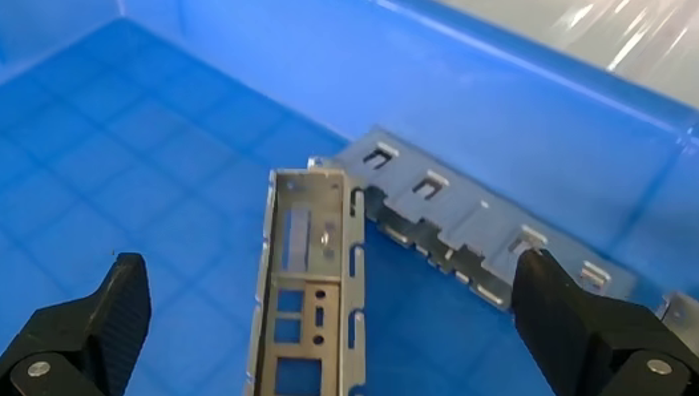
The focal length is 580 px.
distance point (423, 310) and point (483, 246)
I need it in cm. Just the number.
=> 3
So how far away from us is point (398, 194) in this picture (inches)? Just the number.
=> 9
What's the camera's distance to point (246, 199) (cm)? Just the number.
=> 24
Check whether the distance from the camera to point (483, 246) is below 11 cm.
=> No.
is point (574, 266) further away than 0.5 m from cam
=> No.
